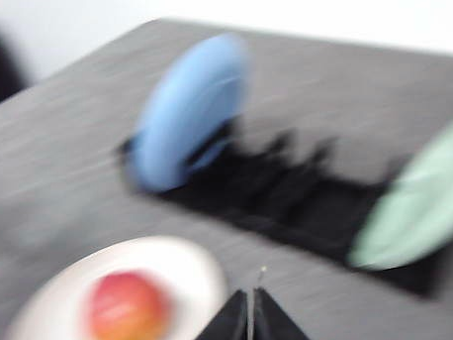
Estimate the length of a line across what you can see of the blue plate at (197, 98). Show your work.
True span: about 20.2 cm
Edges: (155, 192), (226, 33)
Apparent span = sqrt((226 - 155)^2 + (192 - 33)^2) = 174 px
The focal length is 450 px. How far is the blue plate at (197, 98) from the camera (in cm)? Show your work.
Depth = focal length * true span / apparent span = 450 * 20.2 / 174 = 52.2 cm
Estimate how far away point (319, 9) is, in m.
0.851
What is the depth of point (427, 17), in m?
0.748
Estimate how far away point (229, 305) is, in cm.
11.0
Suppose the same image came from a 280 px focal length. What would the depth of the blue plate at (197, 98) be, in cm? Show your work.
Depth = focal length * true span / apparent span = 280 * 20.2 / 174 = 32.5 cm
